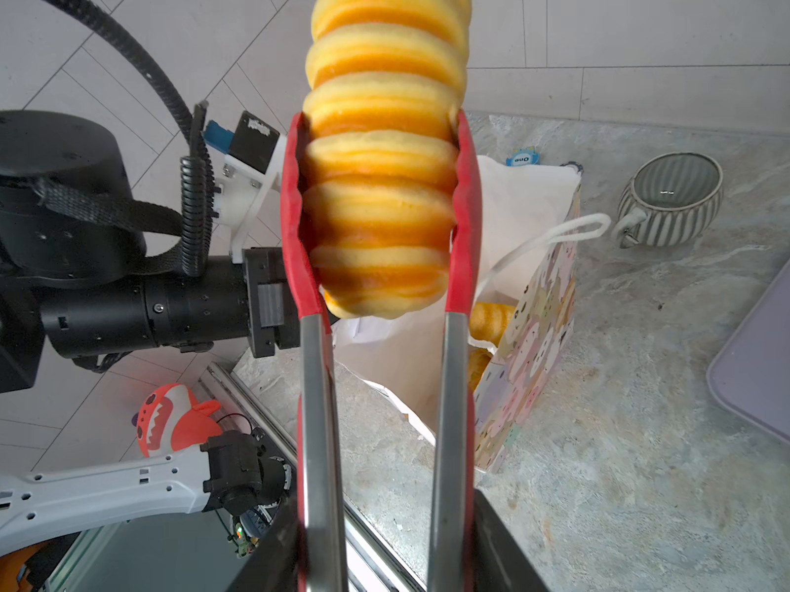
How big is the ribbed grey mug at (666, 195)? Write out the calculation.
Actual size ≈ 10.9 cm
Opposite edges: (665, 154), (669, 246)
Size in the image = √((669 - 665)² + (246 - 154)²) = 92 px
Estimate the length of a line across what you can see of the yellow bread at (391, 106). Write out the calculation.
Actual size ≈ 5.0 cm
Opposite edges: (303, 104), (458, 108)
Size in the image = √((458 - 303)² + (108 - 104)²) = 155 px
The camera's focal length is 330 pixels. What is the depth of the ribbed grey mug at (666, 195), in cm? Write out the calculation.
Distance from the camera = focal length × actual size / size in the image = 330 × 10.9 / 92 = 39.1 cm
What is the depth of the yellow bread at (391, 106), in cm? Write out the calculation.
Distance from the camera = focal length × actual size / size in the image = 330 × 5.0 / 155 = 10.6 cm
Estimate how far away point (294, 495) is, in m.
0.499
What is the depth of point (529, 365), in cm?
30.2
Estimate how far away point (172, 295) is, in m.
0.210
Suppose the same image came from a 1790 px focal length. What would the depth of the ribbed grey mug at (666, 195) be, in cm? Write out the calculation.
Distance from the camera = focal length × actual size / size in the image = 1790 × 10.9 / 92 = 212.1 cm
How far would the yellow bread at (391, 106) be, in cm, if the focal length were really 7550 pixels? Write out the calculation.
Distance from the camera = focal length × actual size / size in the image = 7550 × 5.0 / 155 = 243.5 cm
